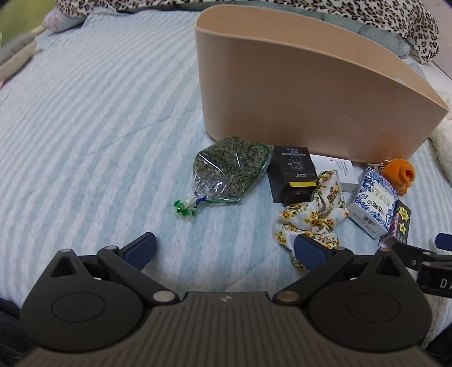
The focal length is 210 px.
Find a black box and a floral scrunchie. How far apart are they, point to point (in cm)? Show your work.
Black box: pixel (293, 172), depth ≈ 16.1 cm
Floral scrunchie: pixel (313, 214), depth ≈ 14.2 cm
Gap across the image ≈ 3.3 cm
Depth gap = 16.1 - 14.2 = 1.9 cm
Distance = √(gap across the image² + depth gap²) = √(3.3² + 1.9²) = 3.8 cm
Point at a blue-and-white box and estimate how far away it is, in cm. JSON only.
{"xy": [371, 205], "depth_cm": 15.8}
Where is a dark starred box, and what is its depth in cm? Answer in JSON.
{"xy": [398, 222], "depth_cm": 14.9}
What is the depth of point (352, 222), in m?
0.17
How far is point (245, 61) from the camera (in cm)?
13.3
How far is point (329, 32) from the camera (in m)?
0.24
